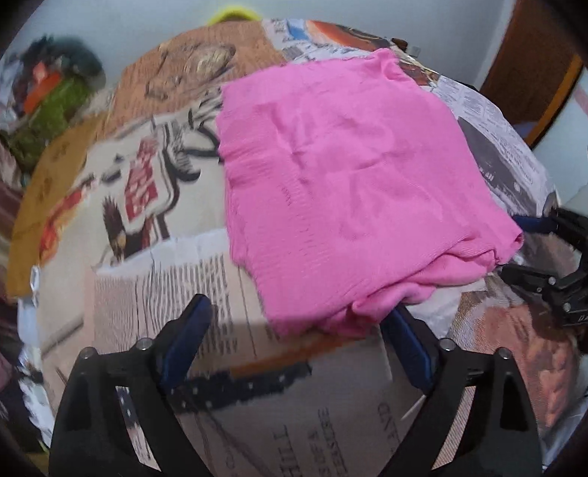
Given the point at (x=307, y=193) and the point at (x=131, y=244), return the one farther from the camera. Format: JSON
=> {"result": "point at (x=131, y=244)"}
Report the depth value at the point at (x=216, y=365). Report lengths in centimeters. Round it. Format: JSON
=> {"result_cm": 11}
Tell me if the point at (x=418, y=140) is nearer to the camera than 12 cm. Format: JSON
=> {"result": false}
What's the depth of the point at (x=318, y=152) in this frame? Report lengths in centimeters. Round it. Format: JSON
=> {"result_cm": 16}
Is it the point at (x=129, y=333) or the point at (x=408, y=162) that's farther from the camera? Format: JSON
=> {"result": "point at (x=408, y=162)"}
